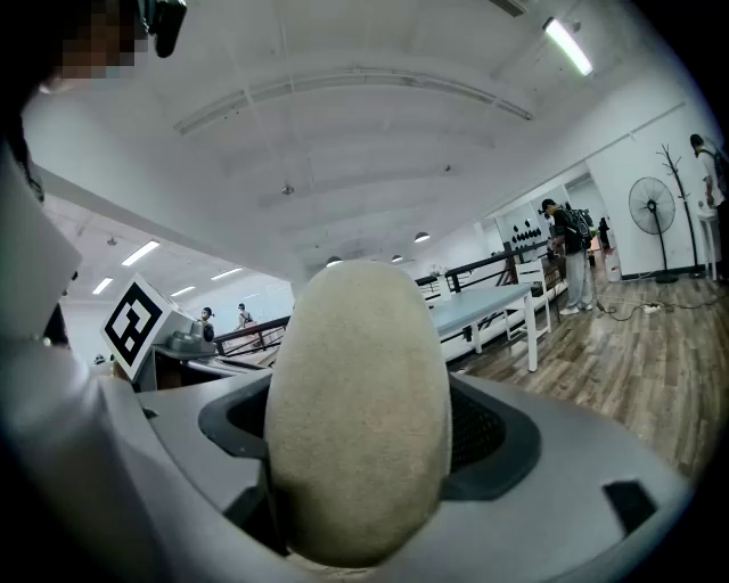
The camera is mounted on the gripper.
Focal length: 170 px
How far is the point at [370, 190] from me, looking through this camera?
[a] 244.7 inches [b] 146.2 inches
b
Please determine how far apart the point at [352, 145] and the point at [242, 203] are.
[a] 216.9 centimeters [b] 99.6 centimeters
a
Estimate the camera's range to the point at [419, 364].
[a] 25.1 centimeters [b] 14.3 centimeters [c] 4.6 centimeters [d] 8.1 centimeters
d
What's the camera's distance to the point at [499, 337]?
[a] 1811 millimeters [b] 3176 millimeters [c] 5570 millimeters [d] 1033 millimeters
a
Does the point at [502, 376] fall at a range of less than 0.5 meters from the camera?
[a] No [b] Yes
a
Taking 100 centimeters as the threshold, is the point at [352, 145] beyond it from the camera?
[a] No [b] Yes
b
